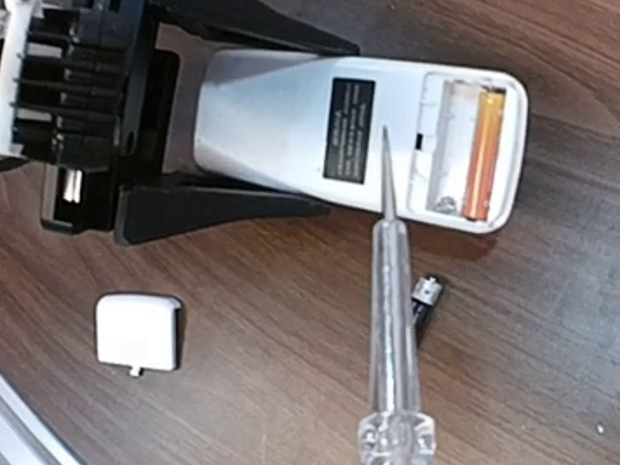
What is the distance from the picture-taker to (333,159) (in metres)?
0.210

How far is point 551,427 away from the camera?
0.212 m

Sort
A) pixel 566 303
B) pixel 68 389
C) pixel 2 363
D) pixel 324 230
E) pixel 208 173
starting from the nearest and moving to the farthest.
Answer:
1. pixel 566 303
2. pixel 208 173
3. pixel 324 230
4. pixel 68 389
5. pixel 2 363

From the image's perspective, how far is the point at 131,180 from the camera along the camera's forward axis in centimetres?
22.0

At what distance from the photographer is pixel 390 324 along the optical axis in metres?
0.096

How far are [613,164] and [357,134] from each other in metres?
0.111

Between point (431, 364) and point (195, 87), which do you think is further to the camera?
point (195, 87)

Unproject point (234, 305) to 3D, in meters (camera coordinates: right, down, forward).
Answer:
(-0.035, 0.034, 0.273)

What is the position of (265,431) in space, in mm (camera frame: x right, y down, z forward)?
(-21, 88, 255)

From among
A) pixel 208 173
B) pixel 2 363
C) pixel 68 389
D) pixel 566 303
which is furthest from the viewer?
pixel 2 363

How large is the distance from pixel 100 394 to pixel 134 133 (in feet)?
0.521

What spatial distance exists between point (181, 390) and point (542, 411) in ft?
0.537

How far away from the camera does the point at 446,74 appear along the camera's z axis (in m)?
0.189

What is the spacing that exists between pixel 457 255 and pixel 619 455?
107 mm

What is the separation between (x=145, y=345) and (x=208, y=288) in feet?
0.143

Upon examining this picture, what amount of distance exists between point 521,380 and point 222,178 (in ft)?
0.476

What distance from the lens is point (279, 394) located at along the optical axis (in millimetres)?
256

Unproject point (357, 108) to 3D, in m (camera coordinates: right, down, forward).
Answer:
(0.016, -0.043, 0.203)

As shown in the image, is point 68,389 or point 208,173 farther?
point 68,389

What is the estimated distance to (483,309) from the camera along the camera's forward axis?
23.1 cm

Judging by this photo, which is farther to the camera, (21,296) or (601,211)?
(21,296)

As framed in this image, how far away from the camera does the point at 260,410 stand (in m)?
0.258

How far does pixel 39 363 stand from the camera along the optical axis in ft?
1.021
